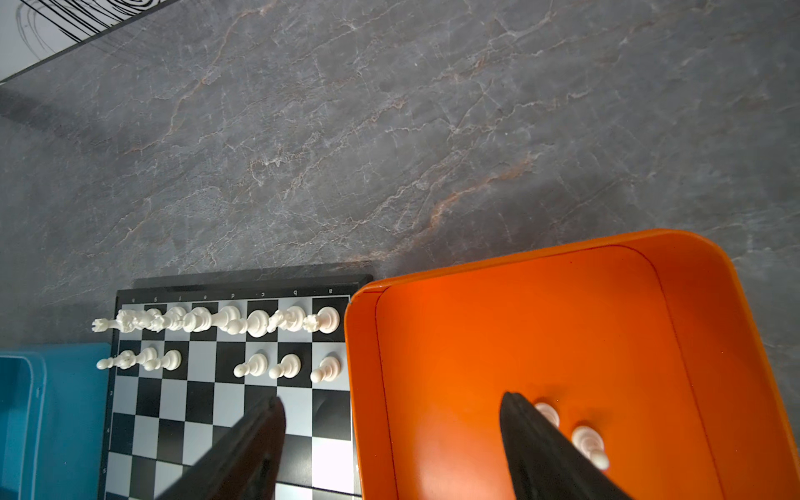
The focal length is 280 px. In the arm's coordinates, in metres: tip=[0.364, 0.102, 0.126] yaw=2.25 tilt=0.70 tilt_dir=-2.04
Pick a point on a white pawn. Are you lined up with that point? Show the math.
White pawn: pixel (287, 368)
Going straight down, the gripper lands at: (439, 350)
Offset right in the image ≈ -0.109 m
Offset up in the image ≈ -0.014 m
Image right, in the arm's axes = (cos(yaw), sin(yaw)) = (cos(2.25), sin(2.25)) = (-0.628, 0.778)
Image up, in the arm's axes = (-sin(yaw), cos(yaw)) = (-0.778, -0.628)
Move = offset right × image right + offset up × image up = -0.109 × (-0.628, 0.778) + (-0.014) × (-0.778, -0.628) = (0.079, -0.076) m
New position = tip + move = (0.364, 0.102) + (0.079, -0.076) = (0.443, 0.026) m
Length of the move = √(0.079² + (-0.076)²) = 0.110 m
Lined up (within 0.02 m)? 0.110 ≥ 0.02, so no
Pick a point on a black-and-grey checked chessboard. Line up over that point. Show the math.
Black-and-grey checked chessboard: pixel (173, 410)
Going straight down, the gripper lands at: (439, 350)
Offset right in the image ≈ -0.236 m
Offset up in the image ≈ -0.058 m
Image right, in the arm's axes = (cos(yaw), sin(yaw)) = (cos(2.25), sin(2.25)) = (-0.628, 0.778)
Image up, in the arm's axes = (-sin(yaw), cos(yaw)) = (-0.778, -0.628)
Move = offset right × image right + offset up × image up = -0.236 × (-0.628, 0.778) + (-0.058) × (-0.778, -0.628) = (0.193, -0.147) m
New position = tip + move = (0.364, 0.102) + (0.193, -0.147) = (0.557, -0.045) m
Length of the move = √(0.193² + (-0.147)²) = 0.243 m
Lined up before moving (within 0.02 m)? 0.243 ≥ 0.02, so no
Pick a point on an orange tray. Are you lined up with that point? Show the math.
Orange tray: pixel (612, 327)
Going straight down, the gripper lands at: (439, 350)
Offset right in the image ≈ 0.106 m
Offset up in the image ≈ 0.017 m
Image right, in the arm's axes = (cos(yaw), sin(yaw)) = (cos(2.25), sin(2.25)) = (-0.628, 0.778)
Image up, in the arm's axes = (-sin(yaw), cos(yaw)) = (-0.778, -0.628)
Move = offset right × image right + offset up × image up = 0.106 × (-0.628, 0.778) + 0.017 × (-0.778, -0.628) = (-0.080, 0.072) m
New position = tip + move = (0.364, 0.102) + (-0.080, 0.072) = (0.284, 0.174) m
Length of the move = √((-0.080)² + 0.072²) = 0.108 m
Lined up (within 0.02 m)? 0.108 ≥ 0.02, so no
